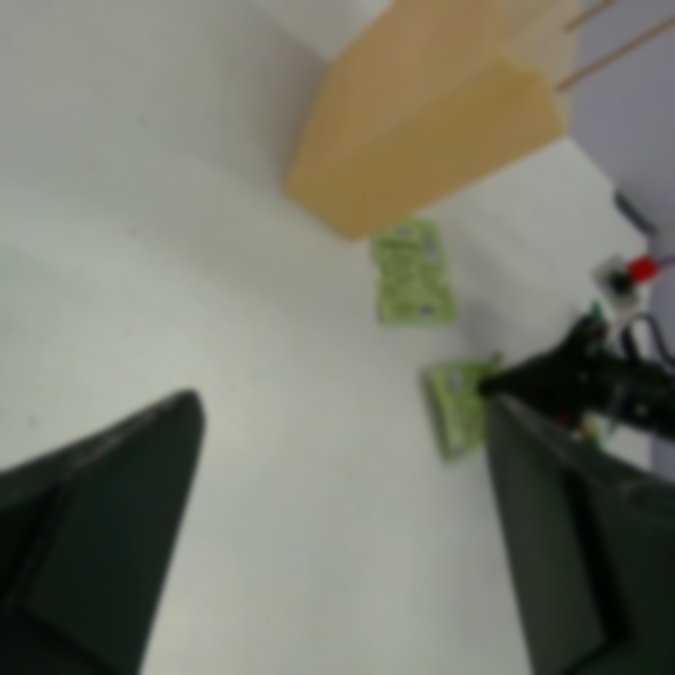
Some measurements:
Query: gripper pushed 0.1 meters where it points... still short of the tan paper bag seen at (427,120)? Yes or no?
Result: Yes
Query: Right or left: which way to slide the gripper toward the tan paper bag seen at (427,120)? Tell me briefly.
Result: It's right for the tan paper bag seen at (427,120).
